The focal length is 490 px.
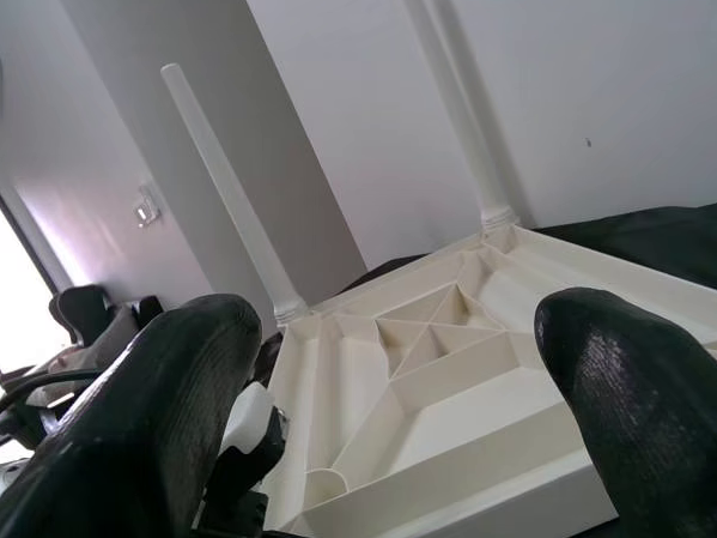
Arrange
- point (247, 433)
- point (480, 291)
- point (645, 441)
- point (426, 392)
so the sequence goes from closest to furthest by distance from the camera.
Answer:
point (645, 441) → point (247, 433) → point (426, 392) → point (480, 291)

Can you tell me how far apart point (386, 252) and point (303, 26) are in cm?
42.2

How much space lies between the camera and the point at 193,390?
7.1 centimetres

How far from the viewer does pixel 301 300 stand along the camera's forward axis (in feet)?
2.046

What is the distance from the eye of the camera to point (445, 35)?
0.654 meters

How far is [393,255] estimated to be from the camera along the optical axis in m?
0.921

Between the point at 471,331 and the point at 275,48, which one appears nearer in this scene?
the point at 471,331

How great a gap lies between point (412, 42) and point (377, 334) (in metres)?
0.433

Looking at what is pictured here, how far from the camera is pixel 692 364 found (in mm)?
65

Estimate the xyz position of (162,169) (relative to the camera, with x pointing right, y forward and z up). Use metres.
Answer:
(-0.465, 1.145, 0.236)

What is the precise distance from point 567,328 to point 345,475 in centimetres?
23.8

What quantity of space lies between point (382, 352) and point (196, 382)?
425 millimetres

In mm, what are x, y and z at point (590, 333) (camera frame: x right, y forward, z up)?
(39, 80, -11)

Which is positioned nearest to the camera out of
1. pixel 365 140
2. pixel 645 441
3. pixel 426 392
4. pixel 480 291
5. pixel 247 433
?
pixel 645 441

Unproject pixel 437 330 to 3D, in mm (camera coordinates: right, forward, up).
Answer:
(67, 408, -51)

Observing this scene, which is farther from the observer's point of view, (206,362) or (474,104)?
(474,104)

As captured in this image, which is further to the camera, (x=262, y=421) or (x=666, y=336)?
(x=262, y=421)

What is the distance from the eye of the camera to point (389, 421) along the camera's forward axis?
33.7 centimetres

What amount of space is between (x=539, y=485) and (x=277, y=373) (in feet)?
0.986

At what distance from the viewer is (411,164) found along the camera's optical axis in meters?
0.799

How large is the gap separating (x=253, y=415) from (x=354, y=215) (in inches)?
28.99

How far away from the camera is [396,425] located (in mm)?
340

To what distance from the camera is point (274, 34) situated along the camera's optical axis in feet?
2.846
